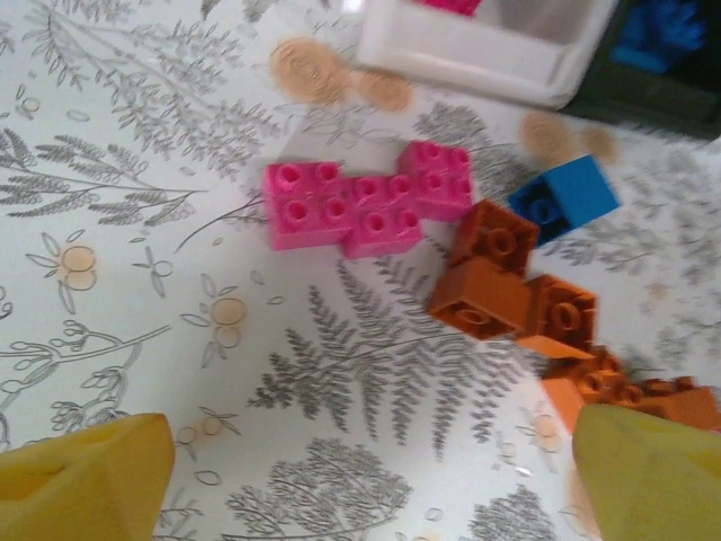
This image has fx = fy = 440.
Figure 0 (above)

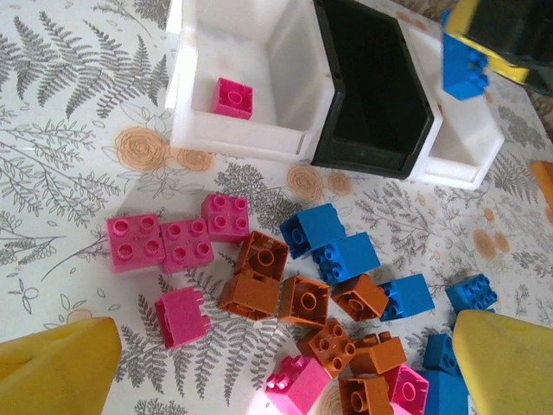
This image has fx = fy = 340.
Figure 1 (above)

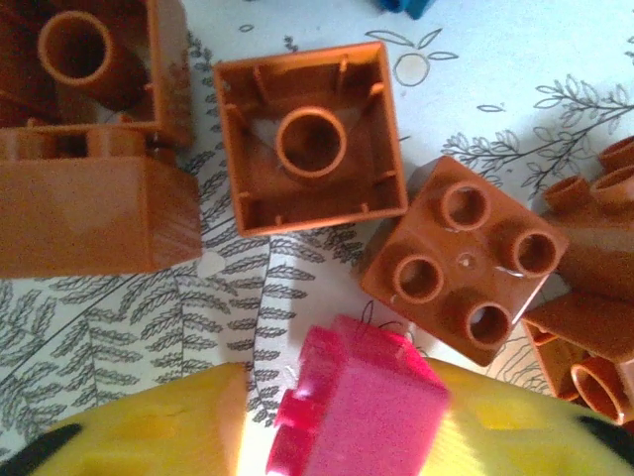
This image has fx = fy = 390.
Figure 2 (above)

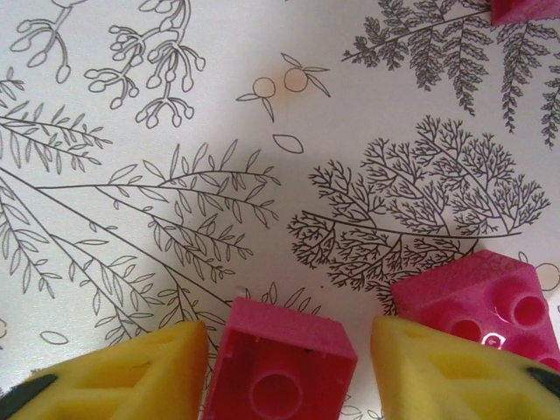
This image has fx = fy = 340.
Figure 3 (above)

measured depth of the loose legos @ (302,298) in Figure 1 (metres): 0.258
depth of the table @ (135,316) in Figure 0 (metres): 0.164
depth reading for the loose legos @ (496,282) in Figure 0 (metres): 0.184
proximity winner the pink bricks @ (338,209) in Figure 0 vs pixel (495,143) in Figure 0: pink bricks @ (338,209) in Figure 0
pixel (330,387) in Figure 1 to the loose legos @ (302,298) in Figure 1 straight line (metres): 0.070
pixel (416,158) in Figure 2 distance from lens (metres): 0.094
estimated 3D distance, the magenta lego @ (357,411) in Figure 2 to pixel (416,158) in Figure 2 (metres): 0.060
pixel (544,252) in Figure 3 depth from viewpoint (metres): 0.102
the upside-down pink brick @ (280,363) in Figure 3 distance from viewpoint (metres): 0.081
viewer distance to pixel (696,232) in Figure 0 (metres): 0.287
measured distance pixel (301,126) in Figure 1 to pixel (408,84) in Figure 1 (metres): 0.139
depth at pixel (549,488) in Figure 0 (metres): 0.199
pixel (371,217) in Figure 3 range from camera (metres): 0.099
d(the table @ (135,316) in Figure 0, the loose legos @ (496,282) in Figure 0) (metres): 0.143
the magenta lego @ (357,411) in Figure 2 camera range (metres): 0.064
